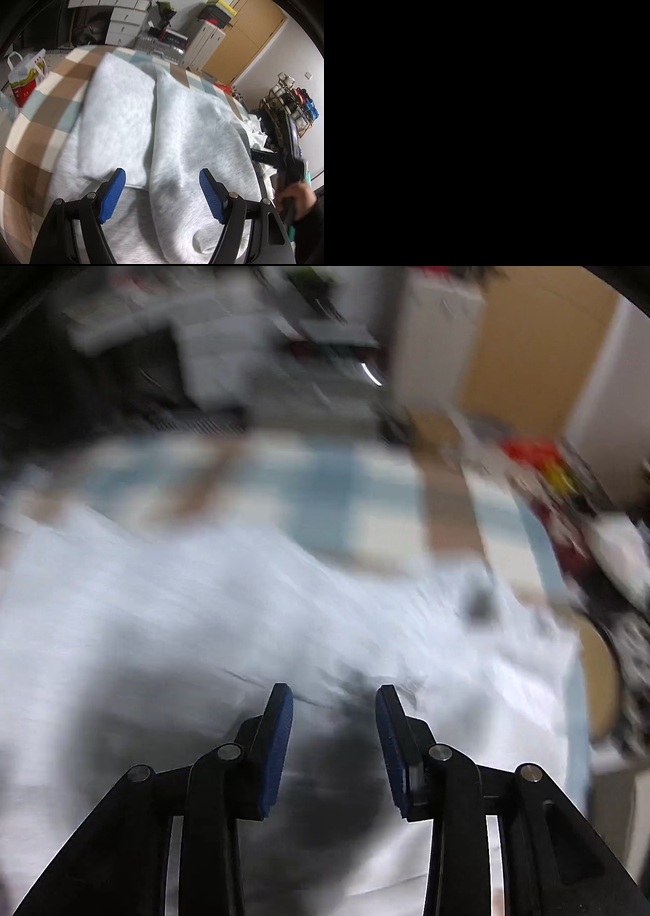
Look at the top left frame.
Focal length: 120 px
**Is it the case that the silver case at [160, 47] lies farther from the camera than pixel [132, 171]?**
yes

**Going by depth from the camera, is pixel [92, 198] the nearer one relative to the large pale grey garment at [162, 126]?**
yes

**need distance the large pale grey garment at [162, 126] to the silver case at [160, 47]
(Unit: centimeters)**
It's about 96.1 centimeters.

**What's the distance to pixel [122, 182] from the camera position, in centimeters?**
It's 9.5 centimeters away.

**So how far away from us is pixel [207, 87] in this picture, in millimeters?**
Close to 346 millimeters.

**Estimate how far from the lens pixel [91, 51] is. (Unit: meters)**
0.199 meters from the camera.

